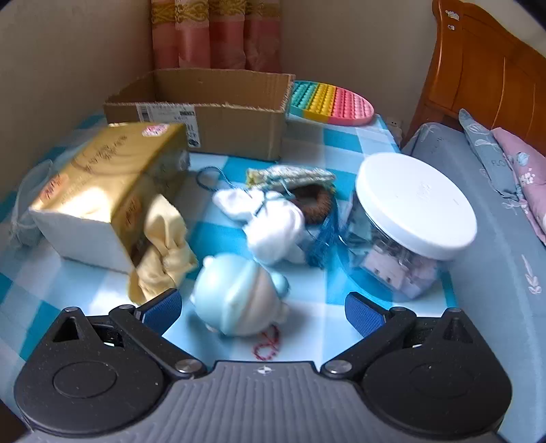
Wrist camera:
[request] Quick one: the brown scrunchie seen at (x=315, y=202) nearer the lens than the yellow cloth seen at (x=163, y=248)? (yes/no)
[reply] No.
[request] Quick one: the pale blue round plush toy seen at (x=238, y=296) nearer the lens than the patterned pouch seen at (x=290, y=177)? (yes/no)
[reply] Yes.
[request] Quick one: the gold tissue pack seen at (x=102, y=190) nearer the lens than the spot at (x=85, y=101)? (yes/no)
[reply] Yes.
[request] Quick one: the rainbow pop mat seen at (x=331, y=102) nearer the lens than the spot at (x=341, y=294)? (yes/no)
[reply] No.
[request] Quick one: the spot at (x=414, y=143) nearer the lens than the white lid seen at (x=409, y=218)? (yes/no)
[reply] No.
